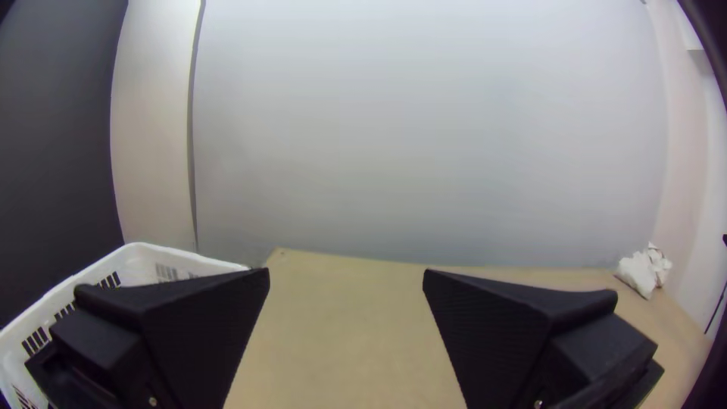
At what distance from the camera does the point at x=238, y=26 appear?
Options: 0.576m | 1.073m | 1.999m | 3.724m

0.576m

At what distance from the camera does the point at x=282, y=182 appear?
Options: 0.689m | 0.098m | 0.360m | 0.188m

0.689m

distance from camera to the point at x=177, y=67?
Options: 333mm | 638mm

638mm

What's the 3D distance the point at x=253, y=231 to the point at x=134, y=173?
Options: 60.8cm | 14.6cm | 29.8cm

60.8cm

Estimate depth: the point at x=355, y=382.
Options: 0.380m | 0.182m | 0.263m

0.263m

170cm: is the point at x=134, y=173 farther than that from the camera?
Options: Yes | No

No

